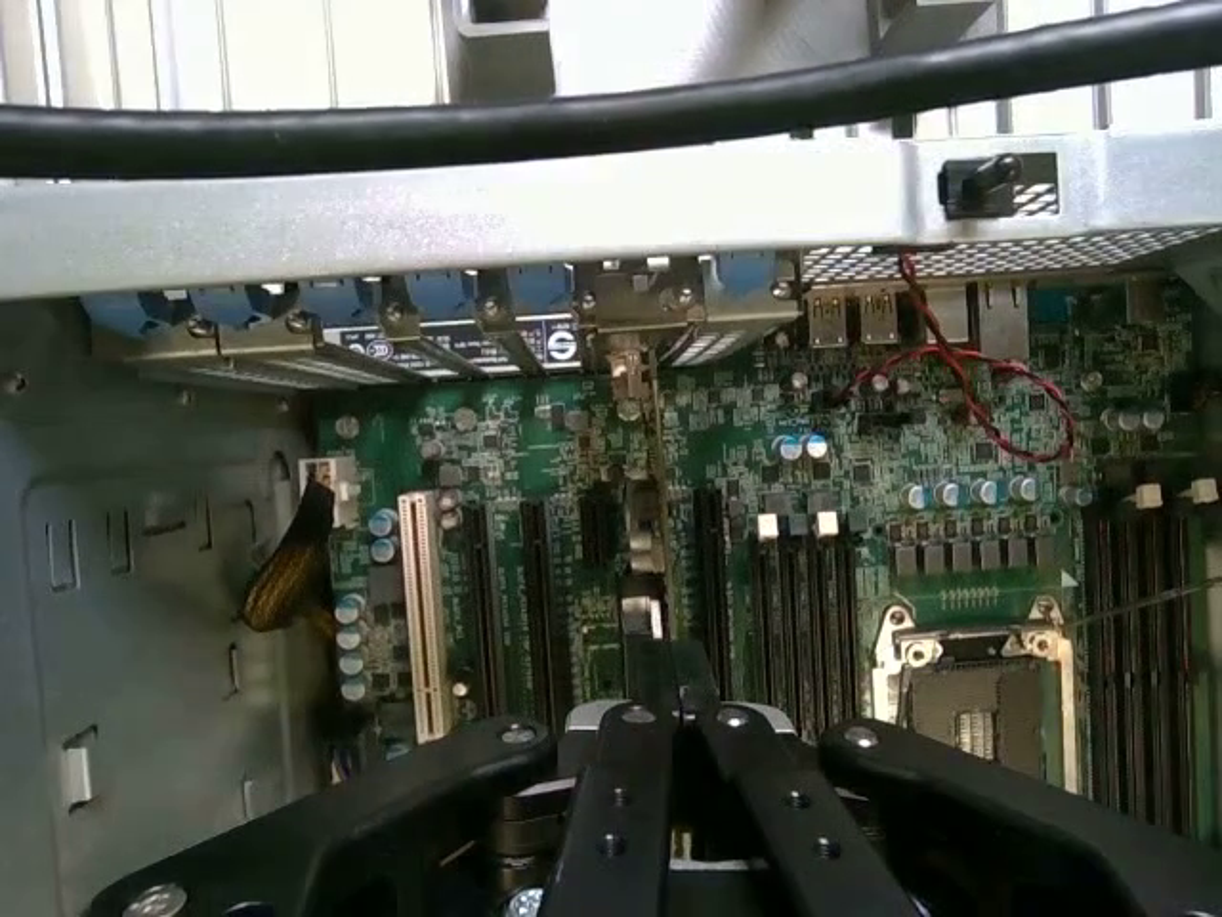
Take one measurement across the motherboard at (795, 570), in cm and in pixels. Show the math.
Real size ~ 31.9 cm
Edges: (335, 586), (1202, 556)
Size in pixels = sqrt((1202 - 335)**2 + (586 - 556)**2) = 868 px
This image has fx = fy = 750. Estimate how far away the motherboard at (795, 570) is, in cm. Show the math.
Depth = focal length * real size / size in pixels = 750 * 31.9 / 868 = 27.6 cm
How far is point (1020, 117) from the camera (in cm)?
28.9
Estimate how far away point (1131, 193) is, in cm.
11.9
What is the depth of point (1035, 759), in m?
0.276
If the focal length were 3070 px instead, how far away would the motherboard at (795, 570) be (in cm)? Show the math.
Depth = focal length * real size / size in pixels = 3070 * 31.9 / 868 = 112.8 cm
